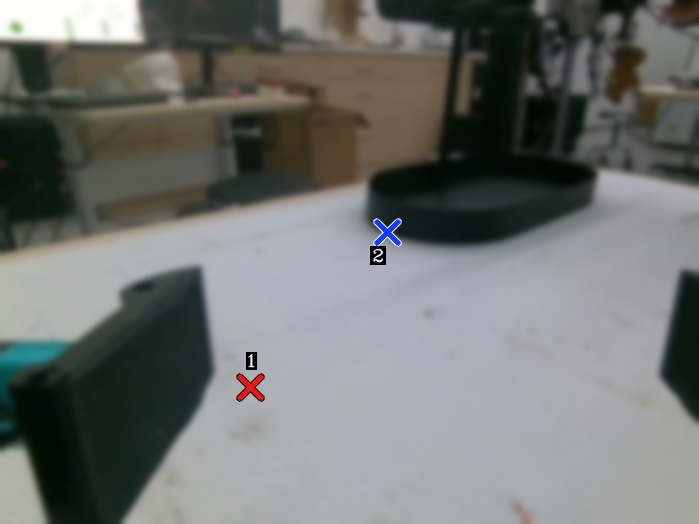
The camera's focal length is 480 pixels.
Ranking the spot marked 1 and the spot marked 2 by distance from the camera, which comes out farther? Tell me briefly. The spot marked 2, it's more distant.
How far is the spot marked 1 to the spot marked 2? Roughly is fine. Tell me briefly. 216 millimetres
